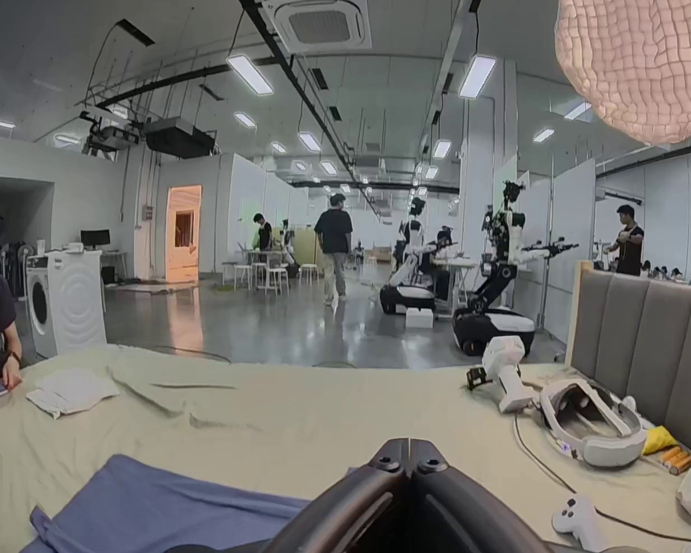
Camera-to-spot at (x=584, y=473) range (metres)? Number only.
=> 0.38
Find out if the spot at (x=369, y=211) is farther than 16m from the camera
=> Nope.
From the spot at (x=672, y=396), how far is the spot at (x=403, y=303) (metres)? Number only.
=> 3.49
